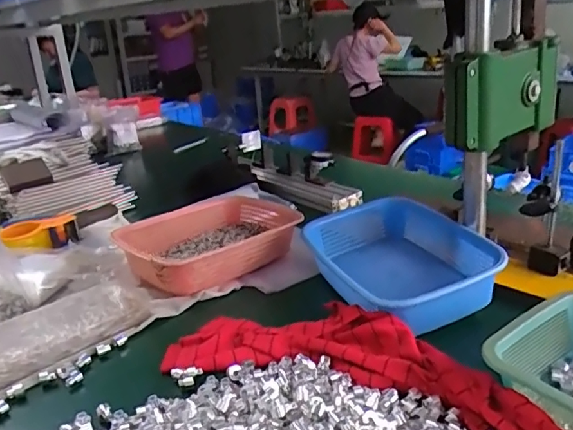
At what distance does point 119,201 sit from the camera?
115.2 cm

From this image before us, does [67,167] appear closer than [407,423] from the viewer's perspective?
No

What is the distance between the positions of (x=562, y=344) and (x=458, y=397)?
0.16 m

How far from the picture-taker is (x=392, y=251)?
2.723 ft

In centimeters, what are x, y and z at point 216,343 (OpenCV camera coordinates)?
(-8.8, 16.1, 63.4)

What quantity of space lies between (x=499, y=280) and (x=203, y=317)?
1.389 feet

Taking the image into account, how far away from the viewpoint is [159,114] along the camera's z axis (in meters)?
2.05

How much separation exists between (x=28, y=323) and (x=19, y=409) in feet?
0.39

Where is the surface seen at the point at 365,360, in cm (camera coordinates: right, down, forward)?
(8.8, 16.3, 56.9)

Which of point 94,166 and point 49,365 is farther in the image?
point 94,166

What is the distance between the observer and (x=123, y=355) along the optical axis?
25.98 inches

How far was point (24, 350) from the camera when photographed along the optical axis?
0.60 m

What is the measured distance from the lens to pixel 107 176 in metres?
1.19

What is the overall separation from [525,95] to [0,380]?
0.75 m

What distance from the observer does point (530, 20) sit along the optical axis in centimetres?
69.3

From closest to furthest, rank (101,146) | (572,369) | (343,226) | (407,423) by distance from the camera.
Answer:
(407,423) < (572,369) < (343,226) < (101,146)

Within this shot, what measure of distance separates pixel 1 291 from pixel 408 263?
602 mm

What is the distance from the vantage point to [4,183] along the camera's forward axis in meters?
1.08

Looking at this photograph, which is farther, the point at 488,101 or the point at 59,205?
the point at 59,205

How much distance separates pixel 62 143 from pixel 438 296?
987 mm

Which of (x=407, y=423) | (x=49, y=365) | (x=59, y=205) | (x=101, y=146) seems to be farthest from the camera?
(x=101, y=146)

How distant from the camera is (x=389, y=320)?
60.1 centimetres

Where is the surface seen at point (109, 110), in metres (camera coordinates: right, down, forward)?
(-0.570, -0.337, 1.633)
